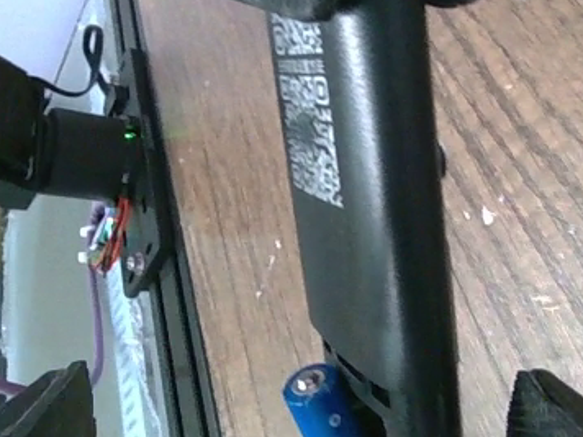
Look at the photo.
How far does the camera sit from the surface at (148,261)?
42.1 cm

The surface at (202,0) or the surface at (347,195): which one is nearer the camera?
the surface at (347,195)

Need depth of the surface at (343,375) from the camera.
11.1 cm

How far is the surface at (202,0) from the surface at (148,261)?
17.6 cm

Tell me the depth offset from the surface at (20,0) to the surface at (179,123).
-25.9 cm

